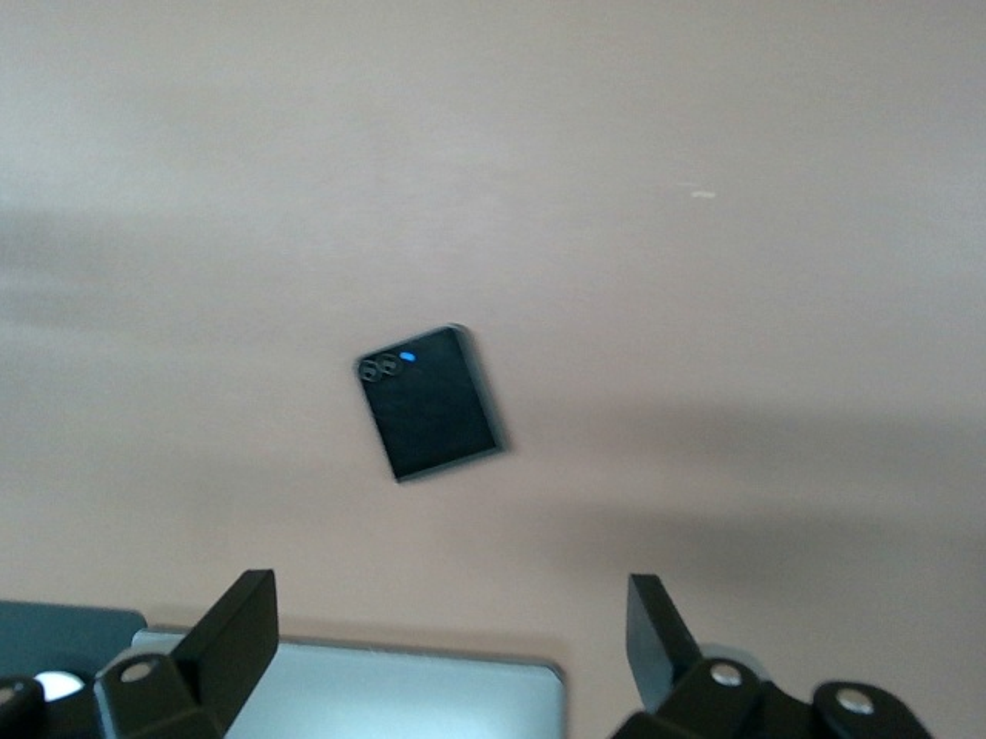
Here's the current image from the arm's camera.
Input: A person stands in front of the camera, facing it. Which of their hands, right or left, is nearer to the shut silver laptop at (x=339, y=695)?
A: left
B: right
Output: B: right
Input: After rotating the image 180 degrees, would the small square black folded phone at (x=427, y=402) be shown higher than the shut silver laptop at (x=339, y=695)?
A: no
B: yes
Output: A: no
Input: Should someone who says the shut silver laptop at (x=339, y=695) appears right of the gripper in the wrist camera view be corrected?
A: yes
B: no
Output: A: yes
